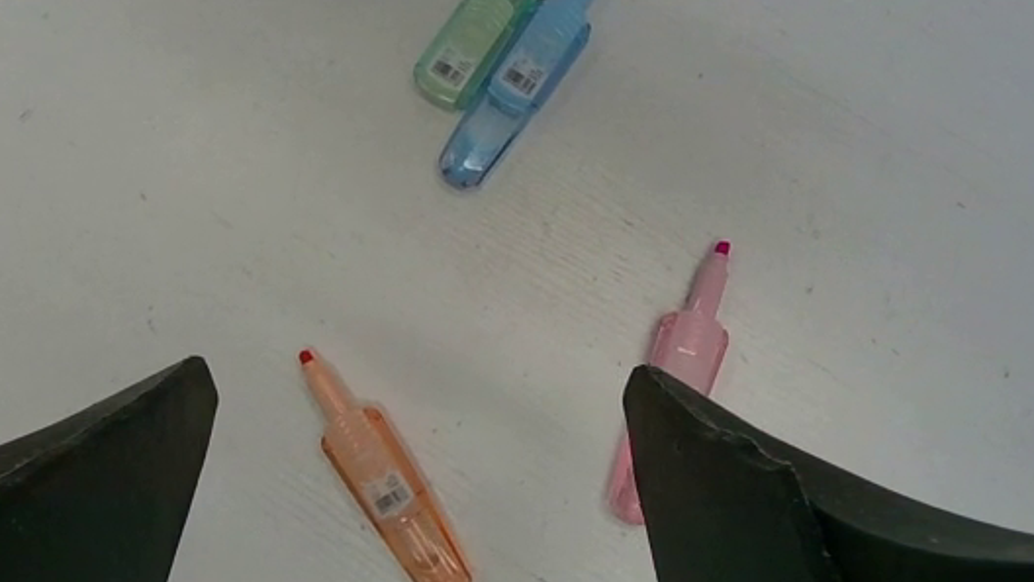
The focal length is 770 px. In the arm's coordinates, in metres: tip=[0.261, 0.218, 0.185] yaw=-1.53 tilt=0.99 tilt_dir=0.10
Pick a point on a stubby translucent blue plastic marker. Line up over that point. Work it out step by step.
Stubby translucent blue plastic marker: at (555, 34)
Going straight down, the gripper lands at: (470, 382)
Error right in the image ≈ 0.034 m
Error up in the image ≈ 0.139 m
Image right, in the arm's axes = (cos(yaw), sin(yaw)) = (cos(-1.53), sin(-1.53)) = (0.041, -0.999)
Image up, in the arm's axes = (-sin(yaw), cos(yaw)) = (0.999, 0.041)
Move = error right × image right + error up × image up = 0.034 × (0.041, -0.999) + 0.139 × (0.999, 0.041) = (0.140, -0.028) m
Target = tip + move = (0.261, 0.218) + (0.140, -0.028) = (0.401, 0.190) m
Distance to move = √(0.140² + (-0.028)²) = 0.143 m
Already lined up (within 0.02 m)? 0.143 ≥ 0.02, so no
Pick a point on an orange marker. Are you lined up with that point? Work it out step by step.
Orange marker: at (373, 463)
Going straight down, the gripper lands at: (470, 382)
Error right in the image ≈ -0.037 m
Error up in the image ≈ -0.033 m
Image right, in the arm's axes = (cos(yaw), sin(yaw)) = (cos(-1.53), sin(-1.53)) = (0.041, -0.999)
Image up, in the arm's axes = (-sin(yaw), cos(yaw)) = (0.999, 0.041)
Move = error right × image right + error up × image up = -0.037 × (0.041, -0.999) + (-0.033) × (0.999, 0.041) = (-0.034, 0.036) m
Target = tip + move = (0.261, 0.218) + (-0.034, 0.036) = (0.227, 0.254) m
Distance to move = √((-0.034)² + 0.036²) = 0.050 m
Lined up (within 0.02 m)? 0.050 ≥ 0.02, so no
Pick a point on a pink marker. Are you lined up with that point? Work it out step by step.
Pink marker: at (690, 345)
Going straight down, the gripper lands at: (470, 382)
Error right in the image ≈ 0.086 m
Error up in the image ≈ 0.015 m
Image right, in the arm's axes = (cos(yaw), sin(yaw)) = (cos(-1.53), sin(-1.53)) = (0.041, -0.999)
Image up, in the arm's axes = (-sin(yaw), cos(yaw)) = (0.999, 0.041)
Move = error right × image right + error up × image up = 0.086 × (0.041, -0.999) + 0.015 × (0.999, 0.041) = (0.019, -0.085) m
Target = tip + move = (0.261, 0.218) + (0.019, -0.085) = (0.280, 0.133) m
Distance to move = √(0.019² + (-0.085)²) = 0.087 m
Lined up (within 0.02 m)? 0.087 ≥ 0.02, so no
